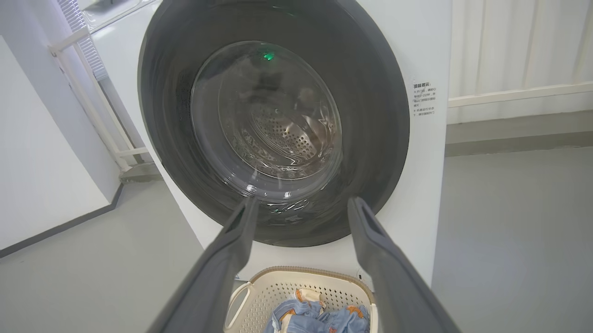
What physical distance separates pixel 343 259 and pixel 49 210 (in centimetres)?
175.9

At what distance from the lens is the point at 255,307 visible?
508 millimetres

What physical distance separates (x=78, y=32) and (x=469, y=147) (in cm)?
216.2

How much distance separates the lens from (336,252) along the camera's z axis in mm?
507

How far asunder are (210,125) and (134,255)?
81.6 cm

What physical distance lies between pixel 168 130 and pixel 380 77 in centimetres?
38.5

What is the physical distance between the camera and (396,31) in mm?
288

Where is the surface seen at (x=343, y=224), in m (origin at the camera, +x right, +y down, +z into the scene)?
(0.087, 0.103, 0.406)

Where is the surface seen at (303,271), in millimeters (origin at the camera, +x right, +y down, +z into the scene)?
(18, 235, 512)

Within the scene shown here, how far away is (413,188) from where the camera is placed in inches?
15.19

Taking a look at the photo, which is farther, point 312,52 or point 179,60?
point 179,60

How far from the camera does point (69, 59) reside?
133.0 centimetres

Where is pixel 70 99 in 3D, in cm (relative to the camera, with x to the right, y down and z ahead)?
(-138.2, -42.1, 134.6)

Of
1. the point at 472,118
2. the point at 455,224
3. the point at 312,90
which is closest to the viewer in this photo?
the point at 312,90

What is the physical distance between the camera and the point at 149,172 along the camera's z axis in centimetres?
156.9

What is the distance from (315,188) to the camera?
44.0 centimetres

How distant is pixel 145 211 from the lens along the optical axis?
125.2 cm

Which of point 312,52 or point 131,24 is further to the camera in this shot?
point 131,24

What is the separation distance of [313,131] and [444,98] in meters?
0.20

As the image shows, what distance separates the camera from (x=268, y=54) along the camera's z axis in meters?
0.35

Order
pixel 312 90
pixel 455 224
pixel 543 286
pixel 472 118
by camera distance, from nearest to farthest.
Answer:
1. pixel 312 90
2. pixel 543 286
3. pixel 455 224
4. pixel 472 118

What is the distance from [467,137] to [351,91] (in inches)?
39.66

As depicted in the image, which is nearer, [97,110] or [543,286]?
[543,286]
